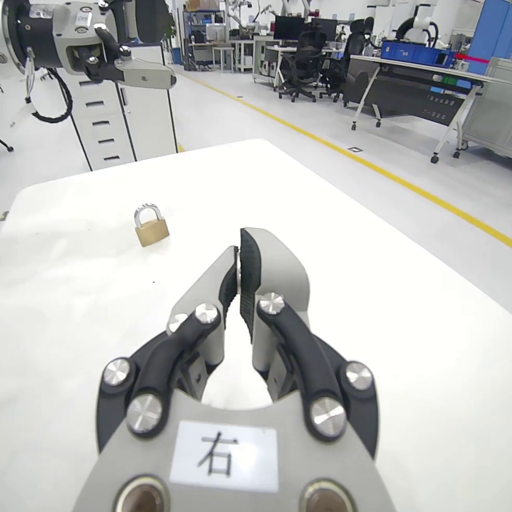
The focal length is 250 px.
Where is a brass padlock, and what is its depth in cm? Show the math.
Pixel: (152, 232)
Endpoints: (135, 228), (163, 218)
Size in the image = sqrt((163 - 135)^2 + (228 - 218)^2) = 30 px
Real size ≈ 4.2 cm
Distance = focal length * real size / size in the image = 250 * 4.2 / 30 = 35.0 cm
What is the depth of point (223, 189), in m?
0.471
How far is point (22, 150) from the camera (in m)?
2.724
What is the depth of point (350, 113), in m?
3.298
